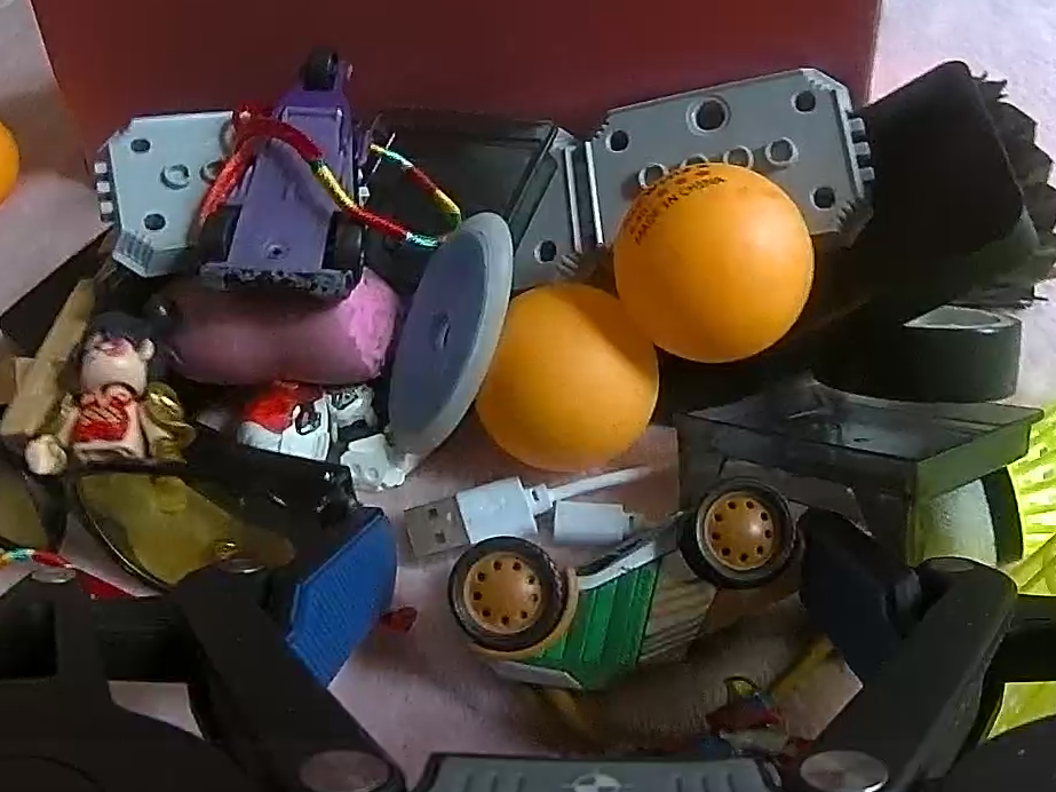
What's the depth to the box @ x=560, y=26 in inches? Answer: Approximately 7.9 inches
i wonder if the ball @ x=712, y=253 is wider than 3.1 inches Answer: No
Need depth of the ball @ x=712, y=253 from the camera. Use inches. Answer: Approximately 6.1 inches
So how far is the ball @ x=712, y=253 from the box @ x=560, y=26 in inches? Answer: Approximately 3.1 inches
